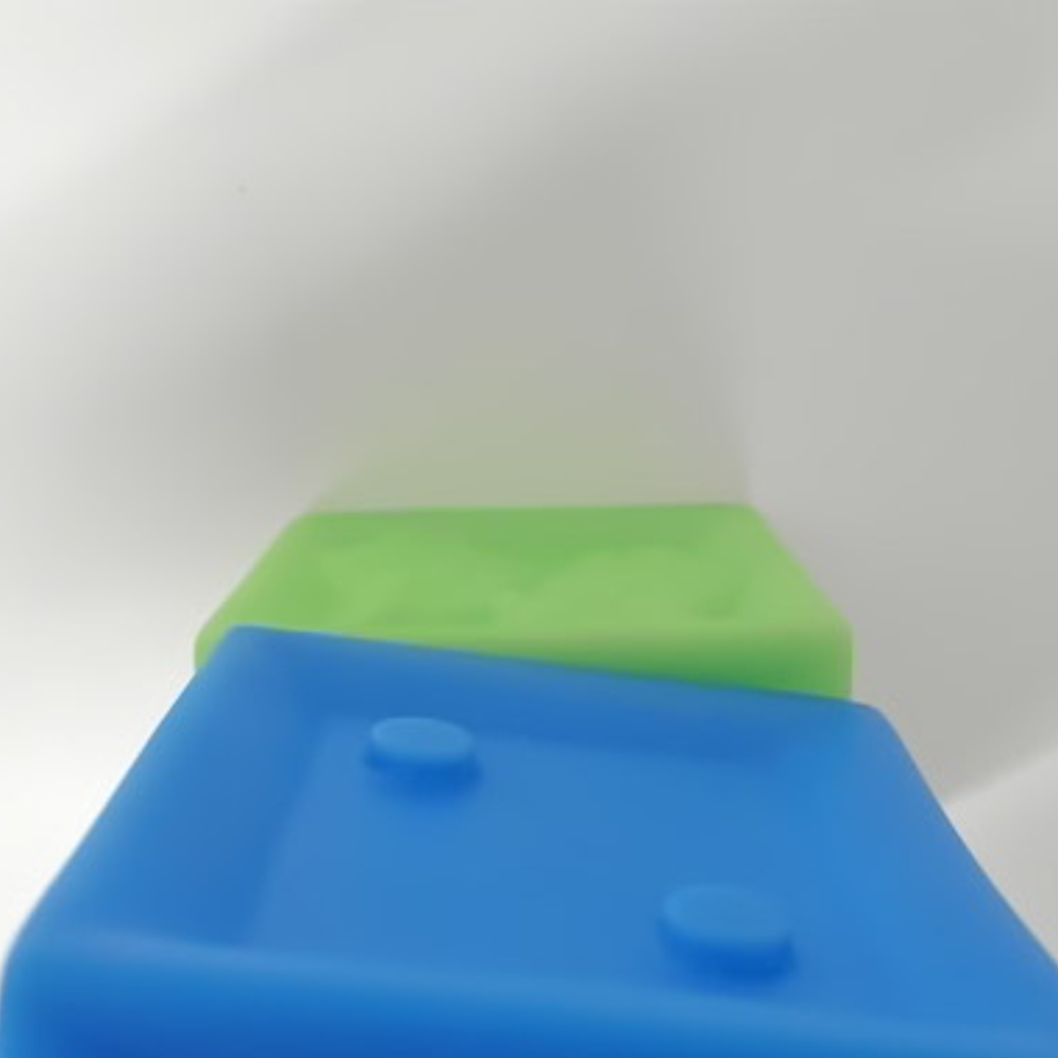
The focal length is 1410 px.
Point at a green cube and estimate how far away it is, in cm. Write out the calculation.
Position in the image: (661, 591)
Opposite edges: (249, 573), (828, 602)
Size in the image = √((828 − 249)² + (602 − 573)²) = 580 px
Actual size ≈ 5.6 cm
Distance = focal length × actual size ÷ size in the image = 1410 × 5.6 ÷ 580 = 13.6 cm
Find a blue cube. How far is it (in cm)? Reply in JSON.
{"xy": [460, 995], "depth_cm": 6.7}
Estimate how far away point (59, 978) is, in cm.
6.5
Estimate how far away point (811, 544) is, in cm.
16.4
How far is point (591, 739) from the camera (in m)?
0.10
